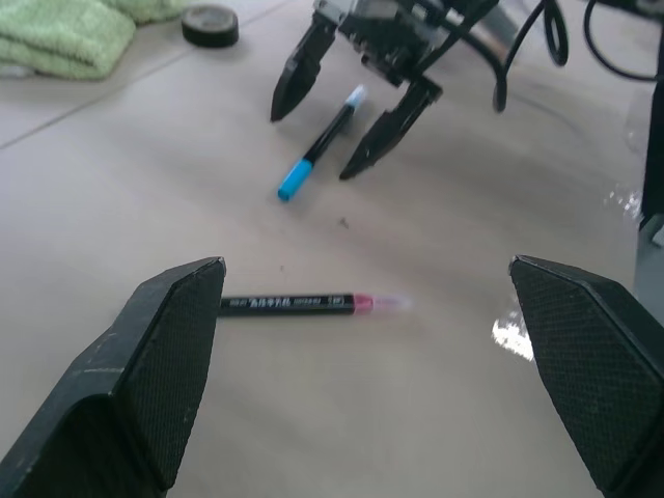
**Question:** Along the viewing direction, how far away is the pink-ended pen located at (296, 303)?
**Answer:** 20.8 cm

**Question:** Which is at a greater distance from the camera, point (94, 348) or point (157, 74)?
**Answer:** point (157, 74)

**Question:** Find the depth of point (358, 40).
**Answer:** 25.6 cm

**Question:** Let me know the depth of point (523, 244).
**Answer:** 26.5 cm

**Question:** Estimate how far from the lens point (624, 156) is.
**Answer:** 35.0 cm

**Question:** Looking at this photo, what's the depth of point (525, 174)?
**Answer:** 31.1 cm

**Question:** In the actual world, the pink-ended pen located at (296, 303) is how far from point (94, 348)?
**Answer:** 14.7 cm

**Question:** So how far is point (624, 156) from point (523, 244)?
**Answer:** 17.2 cm

